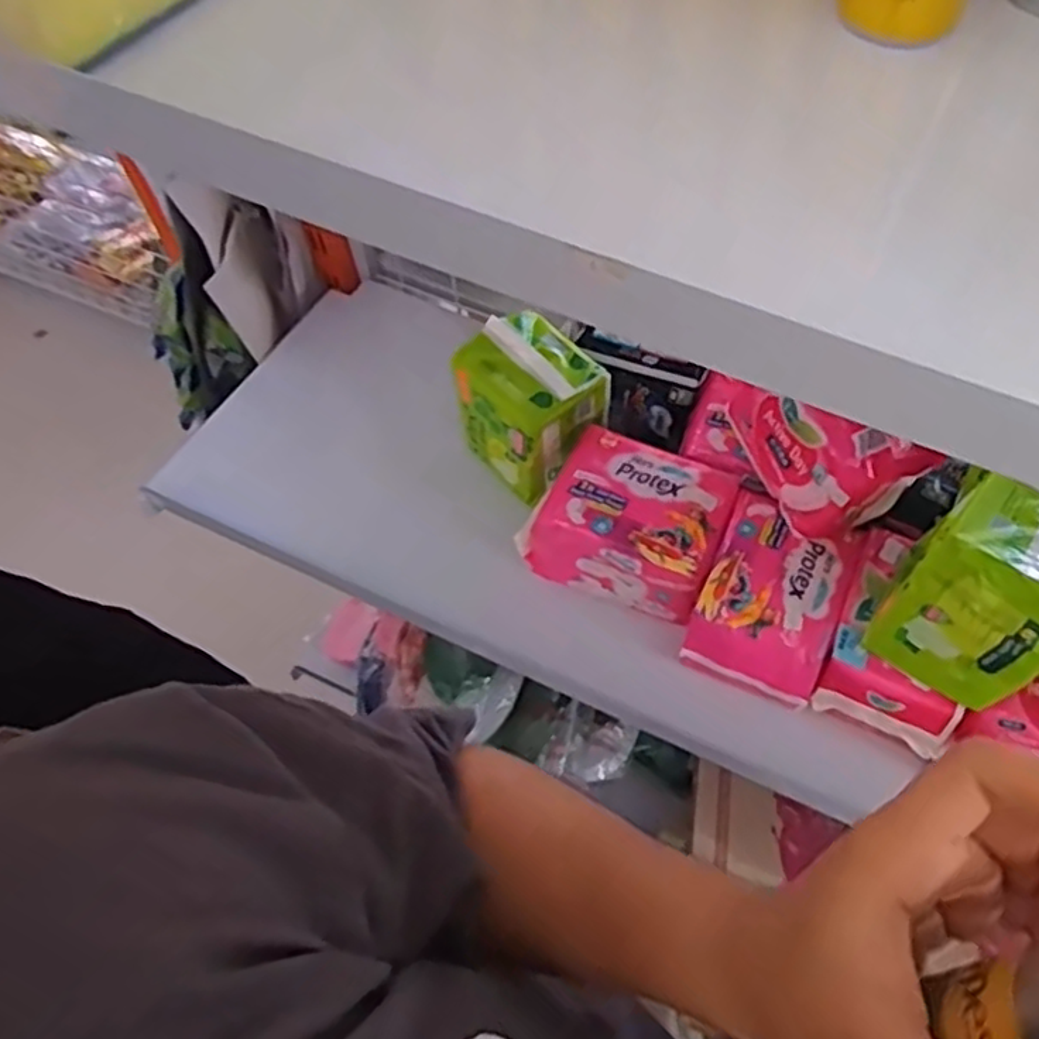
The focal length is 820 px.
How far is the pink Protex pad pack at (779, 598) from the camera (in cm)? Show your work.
Endpoints: (769, 499), (699, 667)
Physical span ≈ 13.0 cm
Apparent span = √((769 − 699)² + (667 − 499)²) = 182 px
Depth = focal length × physical span / apparent span = 820 × 13.0 / 182 = 58.6 cm
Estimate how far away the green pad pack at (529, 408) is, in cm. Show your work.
Endpoints: (458, 347), (572, 448)
Physical span ≈ 12.0 cm
Apparent span = √((572 − 458)² + (448 − 347)²) = 152 px
Depth = focal length × physical span / apparent span = 820 × 12.0 / 152 = 64.7 cm
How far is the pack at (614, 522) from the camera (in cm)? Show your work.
Endpoints: (544, 494), (714, 557)
Physical span ≈ 13.8 cm
Apparent span = √((714 − 544)² + (557 − 494)²) = 181 px
Depth = focal length × physical span / apparent span = 820 × 13.8 / 181 = 62.5 cm
